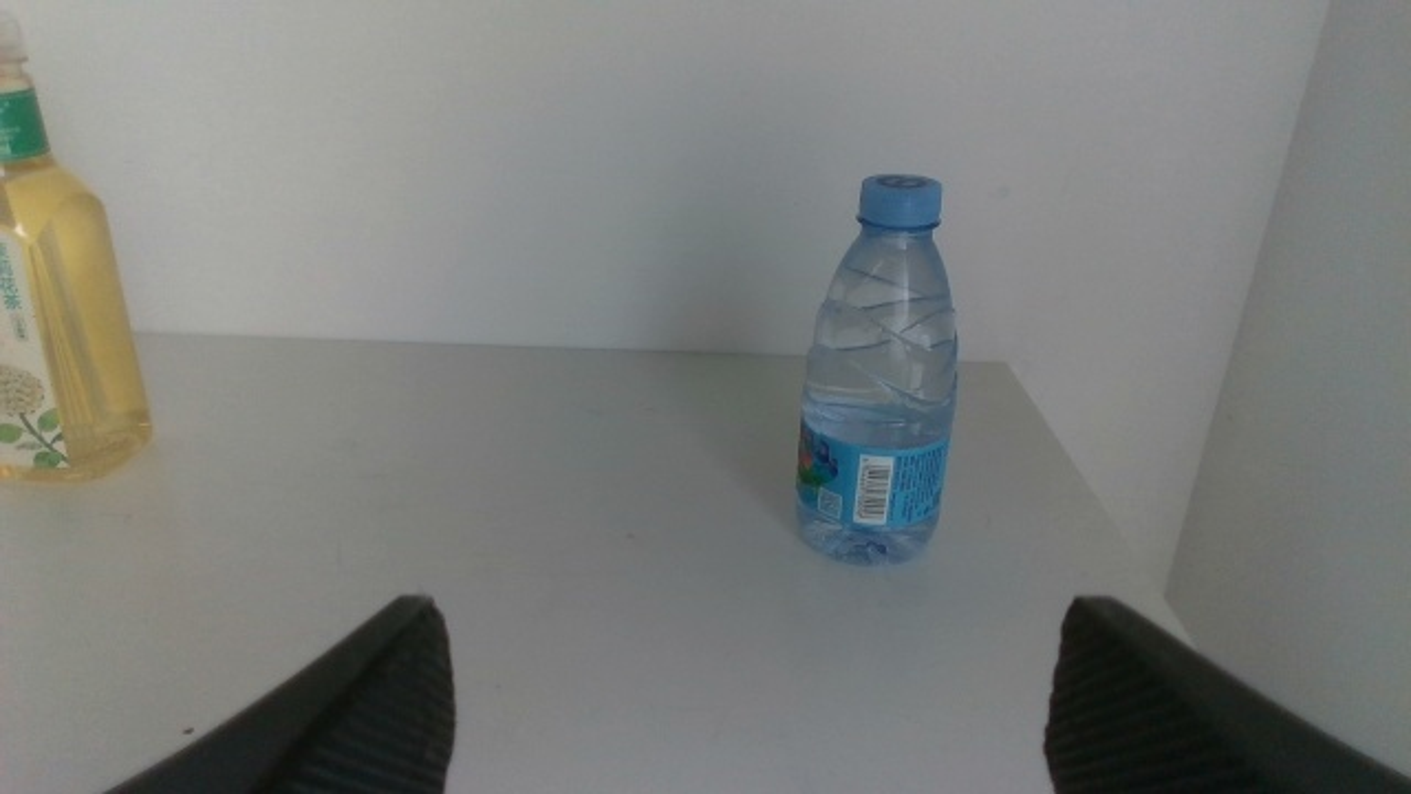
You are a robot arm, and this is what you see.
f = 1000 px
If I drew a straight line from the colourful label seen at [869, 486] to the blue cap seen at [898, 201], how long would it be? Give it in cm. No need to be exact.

About 12 cm

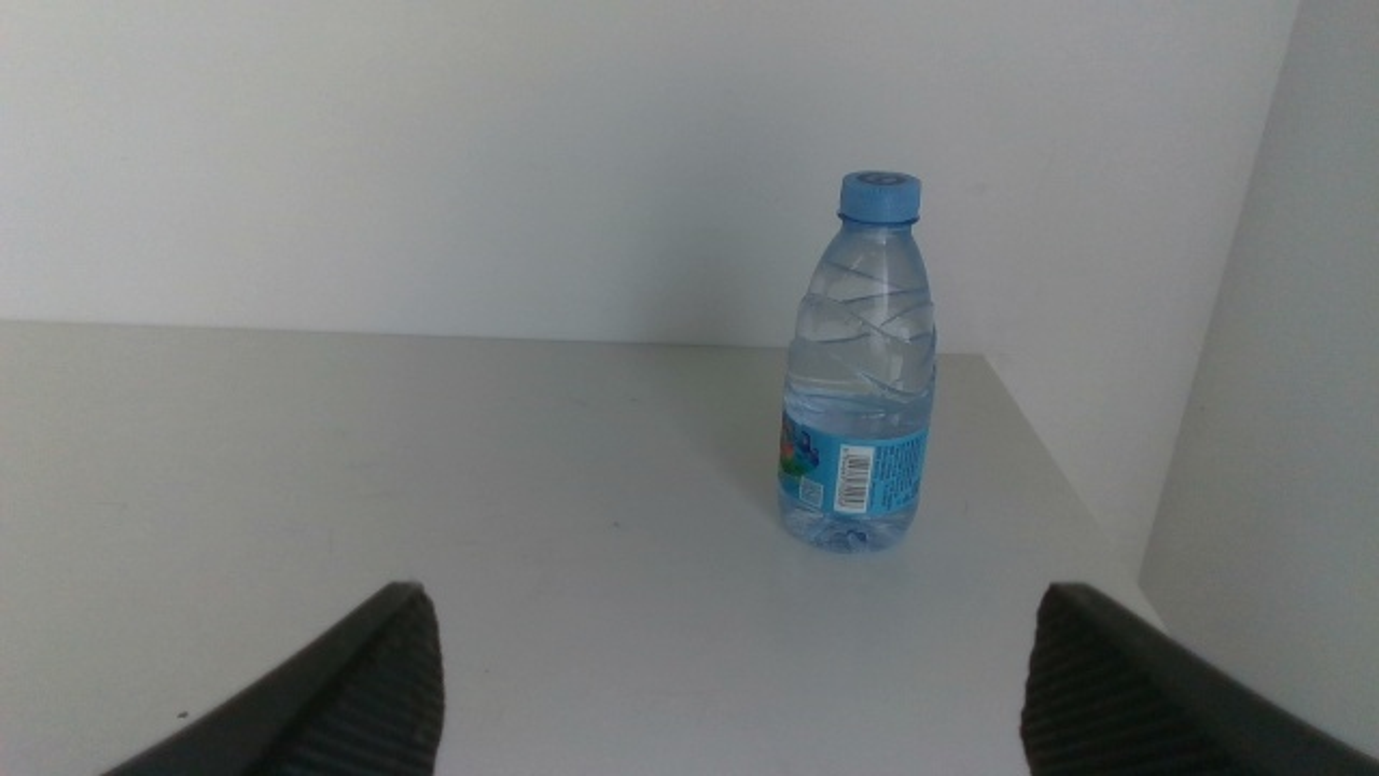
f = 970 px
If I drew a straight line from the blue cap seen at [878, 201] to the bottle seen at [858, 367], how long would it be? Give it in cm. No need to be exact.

About 7 cm

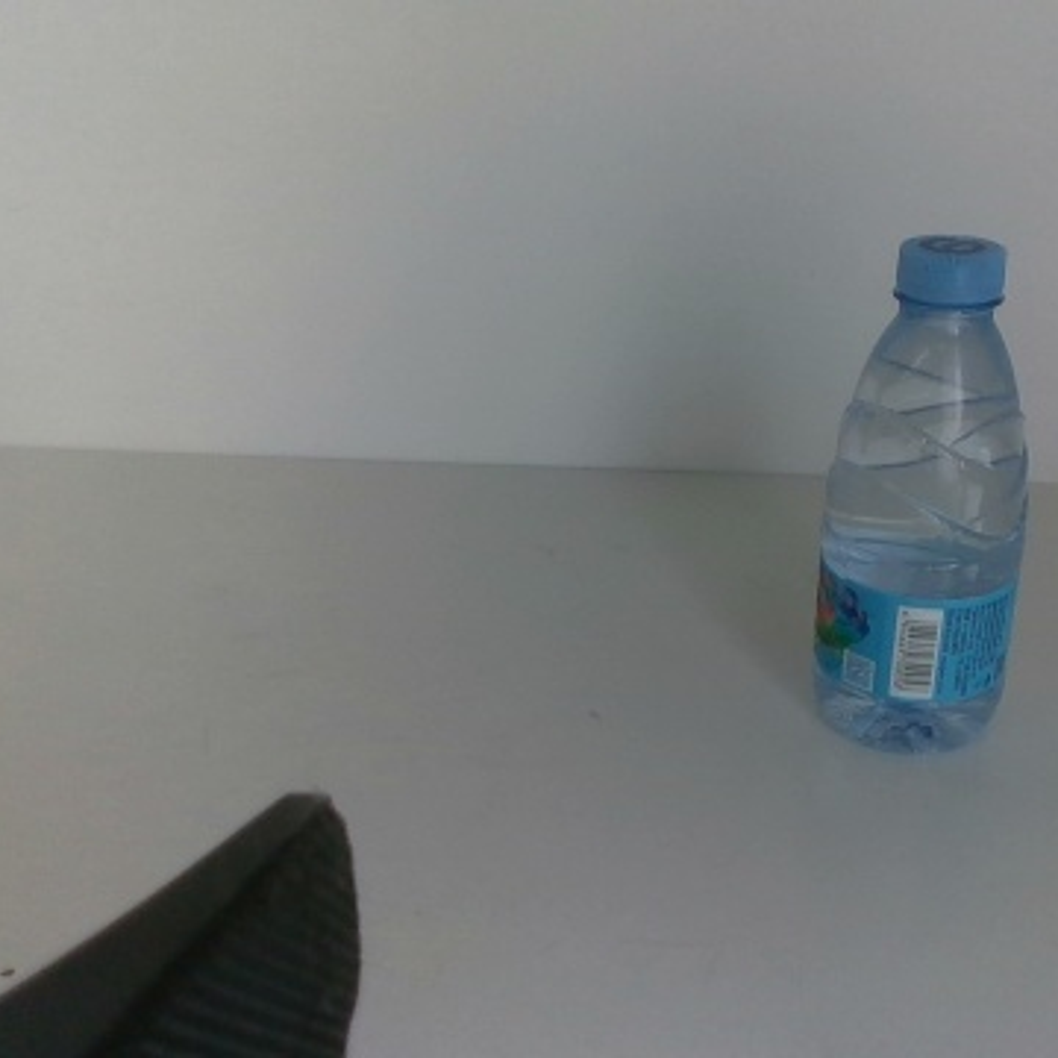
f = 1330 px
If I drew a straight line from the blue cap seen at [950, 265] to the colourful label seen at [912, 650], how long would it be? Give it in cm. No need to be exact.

About 12 cm

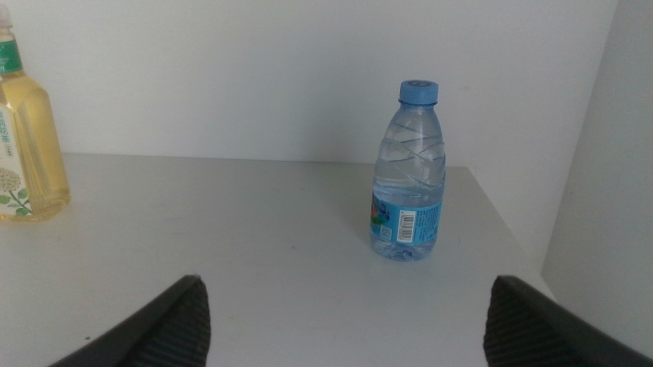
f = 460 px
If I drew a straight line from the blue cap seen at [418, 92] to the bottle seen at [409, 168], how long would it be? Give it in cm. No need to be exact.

About 7 cm

